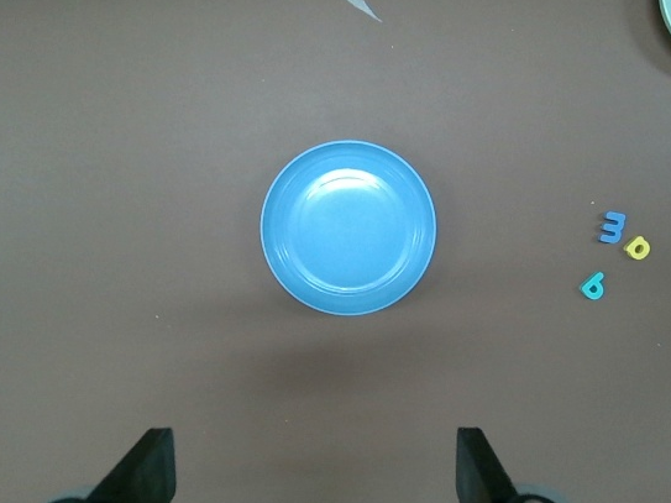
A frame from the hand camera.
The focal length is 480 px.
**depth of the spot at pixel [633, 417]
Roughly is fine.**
~0.60 metres.

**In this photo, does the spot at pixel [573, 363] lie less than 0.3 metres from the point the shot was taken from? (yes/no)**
No.

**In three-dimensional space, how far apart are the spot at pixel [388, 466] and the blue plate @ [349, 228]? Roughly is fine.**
~0.31 metres.

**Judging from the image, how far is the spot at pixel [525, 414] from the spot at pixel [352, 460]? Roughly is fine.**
~0.23 metres.

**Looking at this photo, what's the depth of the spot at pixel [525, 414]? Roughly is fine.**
~0.59 metres.

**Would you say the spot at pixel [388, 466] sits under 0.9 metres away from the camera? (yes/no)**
Yes.

